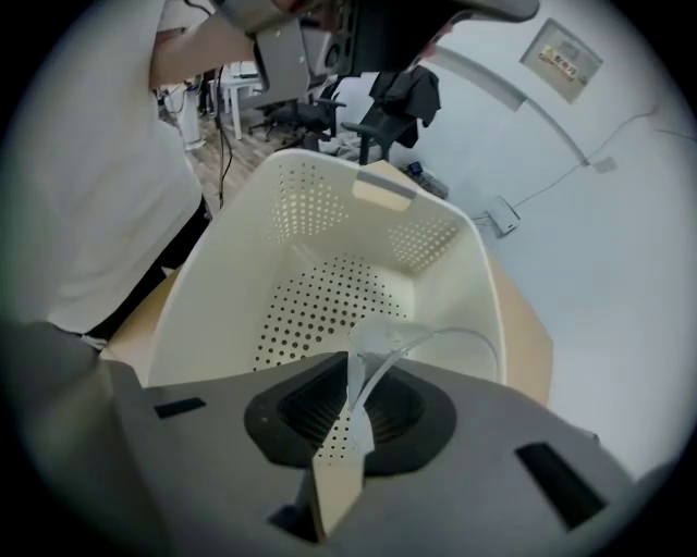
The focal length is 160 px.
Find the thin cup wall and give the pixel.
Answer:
(375,335)

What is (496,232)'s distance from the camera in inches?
51.51

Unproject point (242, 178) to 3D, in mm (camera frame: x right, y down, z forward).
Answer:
(-1218, -1086, 1479)

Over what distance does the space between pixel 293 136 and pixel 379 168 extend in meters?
2.511

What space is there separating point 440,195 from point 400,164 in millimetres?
553

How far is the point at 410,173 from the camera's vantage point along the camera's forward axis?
4.016 ft

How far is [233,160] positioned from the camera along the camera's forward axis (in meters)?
1.567

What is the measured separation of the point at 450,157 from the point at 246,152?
243.9cm

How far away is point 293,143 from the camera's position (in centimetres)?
184.9

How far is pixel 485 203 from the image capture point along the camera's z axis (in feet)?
4.183

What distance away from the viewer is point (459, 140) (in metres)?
1.057

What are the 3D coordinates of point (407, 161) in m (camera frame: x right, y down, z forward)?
(0.601, -1.226, 1.500)

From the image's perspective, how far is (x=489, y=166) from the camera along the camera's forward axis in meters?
1.026

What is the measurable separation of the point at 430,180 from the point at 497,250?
3.134ft

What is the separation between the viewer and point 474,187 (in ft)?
4.118
